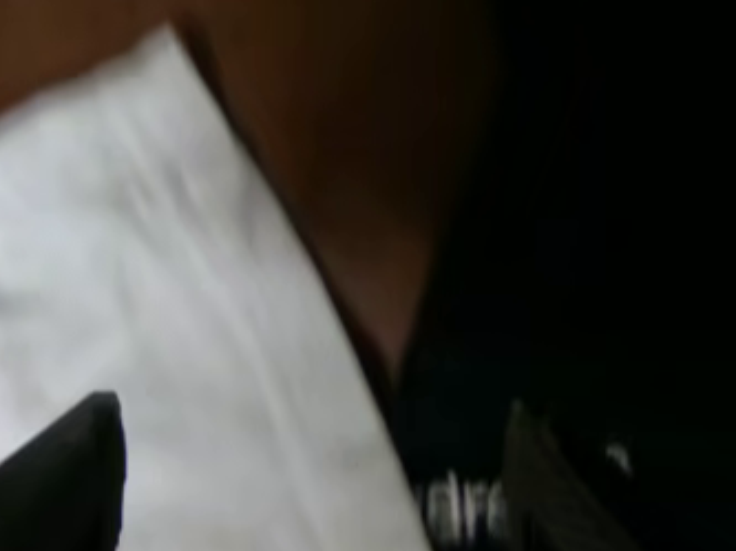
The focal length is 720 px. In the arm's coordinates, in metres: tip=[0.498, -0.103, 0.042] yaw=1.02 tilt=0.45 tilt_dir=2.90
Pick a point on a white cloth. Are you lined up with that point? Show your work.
White cloth: at (80, 262)
Where the gripper would land: (354, 361)
Gap right in the picture ≈ -0.060 m
Gap up in the picture ≈ 0.019 m
Picture right, in the arm's axes = (cos(yaw), sin(yaw)) = (cos(1.02), sin(1.02)) = (0.523, 0.852)
Picture up, in the arm's axes = (-sin(yaw), cos(yaw)) = (-0.852, 0.523)
Move = gap right × picture right + gap up × picture up = -0.060 × (0.523, 0.852) + 0.019 × (-0.852, 0.523) = (-0.048, -0.041) m
Goal = tip + move = (0.498, -0.103) + (-0.048, -0.041) = (0.450, -0.144) m
Distance to move = √((-0.048)² + (-0.041)²) = 0.063 m
Lined up (within 0.02 m)? 0.063 ≥ 0.02, so no
